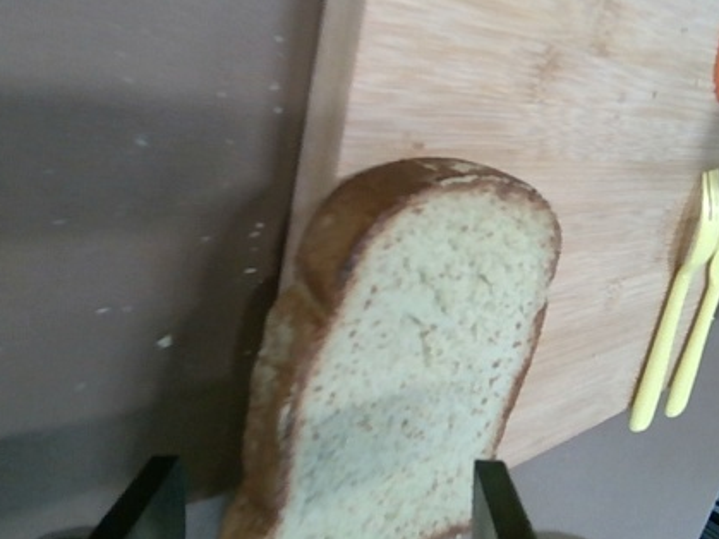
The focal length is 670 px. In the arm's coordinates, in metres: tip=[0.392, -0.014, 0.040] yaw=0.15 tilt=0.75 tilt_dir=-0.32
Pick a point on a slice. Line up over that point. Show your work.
Slice: pixel (404, 330)
Going straight down, the gripper lands at: (294, 453)
Gap right in the image ≈ 0.039 m
Gap up in the image ≈ 0.021 m
Image right, in the arm's axes = (cos(yaw), sin(yaw)) = (cos(0.15), sin(0.15)) = (0.989, 0.149)
Image up, in the arm's axes = (-sin(yaw), cos(yaw)) = (-0.149, 0.989)
Move = gap right × image right + gap up × image up = 0.039 × (0.989, 0.149) + 0.021 × (-0.149, 0.989) = (0.035, 0.027) m
New position = tip + move = (0.392, -0.014) + (0.035, 0.027) = (0.427, 0.013) m
Distance to move = √(0.035² + 0.027²) = 0.044 m
Already lined up (within 0.02 m)? 0.044 ≥ 0.02, so no
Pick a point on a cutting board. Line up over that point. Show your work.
Cutting board: pixel (527, 11)
Going straight down, the gripper lands at: (294, 453)
Gap right in the image ≈ 0.101 m
Gap up in the image ≈ 0.103 m
Image right, in the arm's axes = (cos(yaw), sin(yaw)) = (cos(0.15), sin(0.15)) = (0.989, 0.149)
Image up, in the arm's axes = (-sin(yaw), cos(yaw)) = (-0.149, 0.989)
Move = gap right × image right + gap up × image up = 0.101 × (0.989, 0.149) + 0.103 × (-0.149, 0.989) = (0.085, 0.117) m
New position = tip + move = (0.392, -0.014) + (0.085, 0.117) = (0.477, 0.103) m
Distance to move = √(0.085² + 0.117²) = 0.145 m
Already lined up (within 0.02 m)? 0.145 ≥ 0.02, so no
